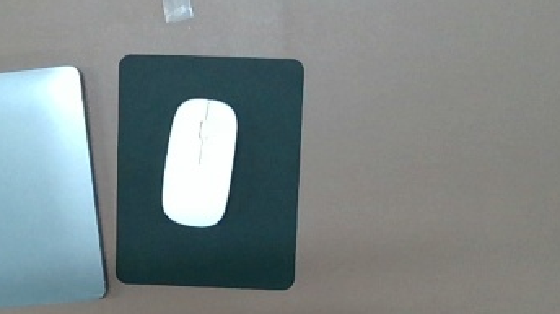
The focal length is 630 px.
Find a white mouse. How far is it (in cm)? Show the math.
Pixel: (201, 147)
Edge pixels: (190, 224), (208, 99)
Size in pixels = sqrt((208 - 190)^2 + (224 - 99)^2) = 126 px
Real size ≈ 11.1 cm
Depth = focal length * real size / size in pixels = 630 * 11.1 / 126 = 55.5 cm
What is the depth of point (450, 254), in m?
0.56
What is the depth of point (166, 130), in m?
0.56
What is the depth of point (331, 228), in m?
0.56
